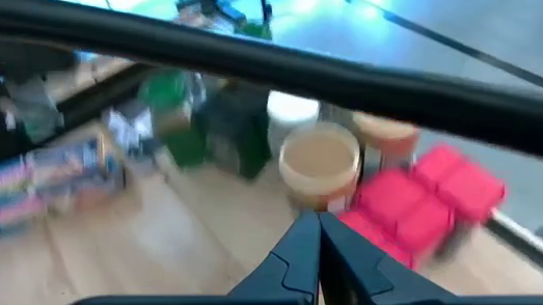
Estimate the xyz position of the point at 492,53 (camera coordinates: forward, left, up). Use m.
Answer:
(1.820, -1.223, 0.548)

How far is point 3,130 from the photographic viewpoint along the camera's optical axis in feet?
1.567

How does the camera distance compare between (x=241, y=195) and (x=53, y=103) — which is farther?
(x=53, y=103)

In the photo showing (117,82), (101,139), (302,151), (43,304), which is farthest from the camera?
(117,82)

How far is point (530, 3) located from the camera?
2.076 meters

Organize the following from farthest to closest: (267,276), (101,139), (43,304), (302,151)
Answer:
(101,139) → (43,304) → (302,151) → (267,276)

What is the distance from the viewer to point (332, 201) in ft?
0.782

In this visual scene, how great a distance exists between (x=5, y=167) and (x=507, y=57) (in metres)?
2.175

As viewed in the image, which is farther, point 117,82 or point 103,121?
point 117,82

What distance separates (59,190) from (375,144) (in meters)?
0.373

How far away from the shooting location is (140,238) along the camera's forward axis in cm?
40.2

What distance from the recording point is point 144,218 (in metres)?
0.419

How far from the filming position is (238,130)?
319mm

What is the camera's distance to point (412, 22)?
2095mm

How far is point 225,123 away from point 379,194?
15.7cm

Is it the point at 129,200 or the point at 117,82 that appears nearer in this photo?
the point at 129,200

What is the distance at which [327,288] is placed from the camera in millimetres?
85

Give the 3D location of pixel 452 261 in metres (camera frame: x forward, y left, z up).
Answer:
(0.293, -0.164, -0.100)

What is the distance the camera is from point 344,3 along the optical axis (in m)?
2.325

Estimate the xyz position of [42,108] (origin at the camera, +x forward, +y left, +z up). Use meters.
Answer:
(0.539, 0.356, 0.068)

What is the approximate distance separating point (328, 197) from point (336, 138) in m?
0.049

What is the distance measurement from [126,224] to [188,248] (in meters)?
0.092

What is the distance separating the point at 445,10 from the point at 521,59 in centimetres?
59.7
